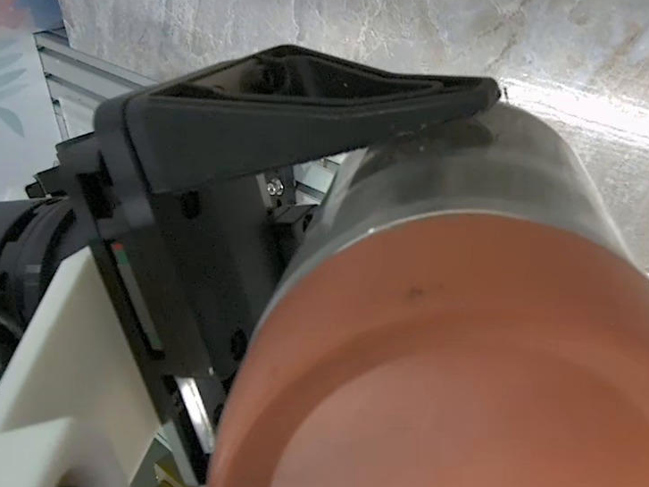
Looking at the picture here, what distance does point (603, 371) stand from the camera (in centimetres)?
7.2

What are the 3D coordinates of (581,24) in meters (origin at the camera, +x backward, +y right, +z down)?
(-0.285, 0.133, -0.107)

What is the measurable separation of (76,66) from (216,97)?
63.9cm

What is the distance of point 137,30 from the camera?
599mm

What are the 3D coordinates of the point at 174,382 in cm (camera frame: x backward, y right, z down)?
(-18.3, -3.9, 3.5)

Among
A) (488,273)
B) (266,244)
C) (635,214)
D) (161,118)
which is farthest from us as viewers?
(635,214)

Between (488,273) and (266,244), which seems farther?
(266,244)

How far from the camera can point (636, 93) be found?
27.8cm

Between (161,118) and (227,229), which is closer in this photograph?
(161,118)

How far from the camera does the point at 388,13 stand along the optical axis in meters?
0.377

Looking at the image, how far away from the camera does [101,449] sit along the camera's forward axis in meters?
0.124

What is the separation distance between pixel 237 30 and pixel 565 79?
28.1cm

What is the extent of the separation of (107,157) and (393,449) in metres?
0.105

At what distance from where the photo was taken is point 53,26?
77.8 cm

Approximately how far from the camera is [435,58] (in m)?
0.364

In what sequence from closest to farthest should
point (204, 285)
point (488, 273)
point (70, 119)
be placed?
point (488, 273) < point (204, 285) < point (70, 119)

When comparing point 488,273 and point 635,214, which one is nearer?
point 488,273

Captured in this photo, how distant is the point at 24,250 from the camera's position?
201mm

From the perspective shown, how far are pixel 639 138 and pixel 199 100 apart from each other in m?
0.239

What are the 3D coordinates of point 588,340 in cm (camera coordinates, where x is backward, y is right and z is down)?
(-7.1, 3.3, 1.1)

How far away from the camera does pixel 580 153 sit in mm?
315

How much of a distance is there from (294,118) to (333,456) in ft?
0.248

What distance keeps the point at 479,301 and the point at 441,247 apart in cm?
1.2
